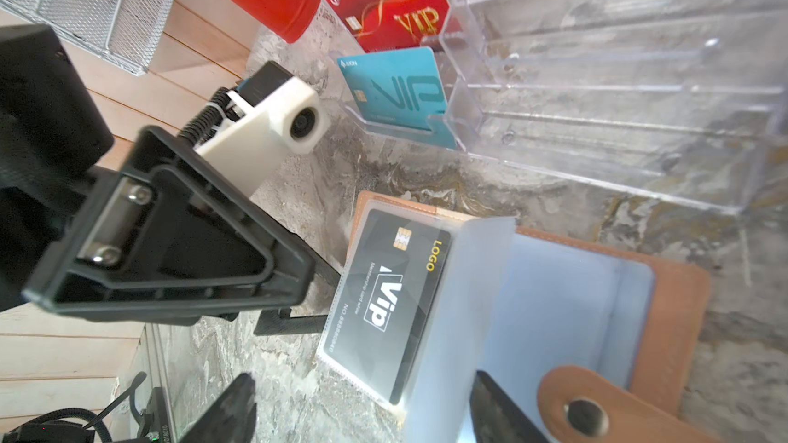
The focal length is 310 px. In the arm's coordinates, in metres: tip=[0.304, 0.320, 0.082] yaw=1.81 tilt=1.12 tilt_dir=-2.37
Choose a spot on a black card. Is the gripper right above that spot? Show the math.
Black card: at (383, 307)
Where the gripper would land: (476, 383)
Offset right in the picture ≈ -0.028 m
Offset up in the picture ≈ 0.030 m
Picture right, in the arm's axes = (cos(yaw), sin(yaw)) = (cos(1.81), sin(1.81)) = (-0.237, 0.972)
Picture up, in the arm's axes = (-sin(yaw), cos(yaw)) = (-0.972, -0.237)
Move = offset right × picture right + offset up × picture up = -0.028 × (-0.237, 0.972) + 0.030 × (-0.972, -0.237) = (-0.023, -0.034) m
New position = tip + move = (0.304, 0.320) + (-0.023, -0.034) = (0.281, 0.286) m
Length of the move = √((-0.023)² + (-0.034)²) = 0.041 m
Lined up (within 0.02 m)? 0.041 ≥ 0.02, so no
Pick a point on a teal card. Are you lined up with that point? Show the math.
Teal card: at (395, 85)
Where the gripper would land: (476, 383)
Offset right in the picture ≈ -0.009 m
Offset up in the picture ≈ 0.144 m
Picture right, in the arm's axes = (cos(yaw), sin(yaw)) = (cos(1.81), sin(1.81)) = (-0.237, 0.972)
Picture up, in the arm's axes = (-sin(yaw), cos(yaw)) = (-0.972, -0.237)
Move = offset right × picture right + offset up × picture up = -0.009 × (-0.237, 0.972) + 0.144 × (-0.972, -0.237) = (-0.138, -0.043) m
New position = tip + move = (0.304, 0.320) + (-0.138, -0.043) = (0.166, 0.277) m
Length of the move = √((-0.138)² + (-0.043)²) = 0.145 m
Lined up (within 0.02 m)? 0.145 ≥ 0.02, so no
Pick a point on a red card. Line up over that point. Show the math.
Red card: at (389, 2)
Where the gripper would land: (476, 383)
Offset right in the picture ≈ 0.008 m (measured parallel to the ground, though from here the point appears left of the landing spot)
Offset up in the picture ≈ 0.170 m
Picture right, in the arm's axes = (cos(yaw), sin(yaw)) = (cos(1.81), sin(1.81)) = (-0.237, 0.972)
Picture up, in the arm's axes = (-sin(yaw), cos(yaw)) = (-0.972, -0.237)
Move = offset right × picture right + offset up × picture up = 0.008 × (-0.237, 0.972) + 0.170 × (-0.972, -0.237) = (-0.167, -0.033) m
New position = tip + move = (0.304, 0.320) + (-0.167, -0.033) = (0.137, 0.287) m
Length of the move = √((-0.167)² + (-0.033)²) = 0.170 m
Lined up before the move (within 0.02 m)? 0.170 ≥ 0.02, so no
